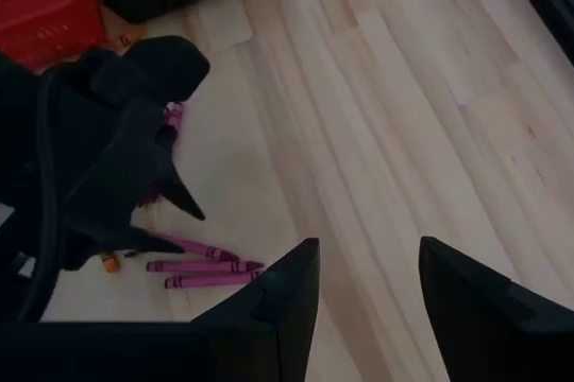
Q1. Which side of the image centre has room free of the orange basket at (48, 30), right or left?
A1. Right

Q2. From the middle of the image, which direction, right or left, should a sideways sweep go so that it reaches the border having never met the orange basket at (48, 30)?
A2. Right

